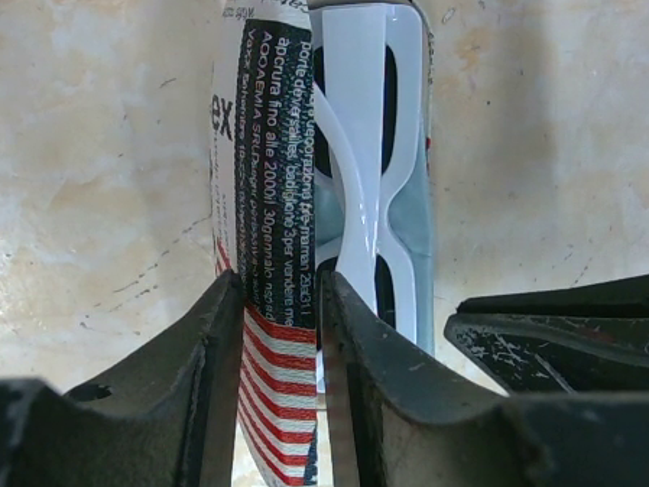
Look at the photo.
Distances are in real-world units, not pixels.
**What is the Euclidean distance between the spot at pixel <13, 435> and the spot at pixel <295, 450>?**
13.4 centimeters.

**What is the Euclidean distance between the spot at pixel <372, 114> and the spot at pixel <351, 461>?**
11.6 centimeters.

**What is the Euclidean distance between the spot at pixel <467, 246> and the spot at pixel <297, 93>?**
13.6 centimeters.

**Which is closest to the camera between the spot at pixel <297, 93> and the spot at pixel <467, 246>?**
The spot at pixel <297, 93>.

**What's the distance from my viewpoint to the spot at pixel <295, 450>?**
15.7 centimeters.

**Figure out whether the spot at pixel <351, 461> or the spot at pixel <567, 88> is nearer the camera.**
The spot at pixel <351, 461>.

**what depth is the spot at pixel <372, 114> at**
17.5 centimeters.

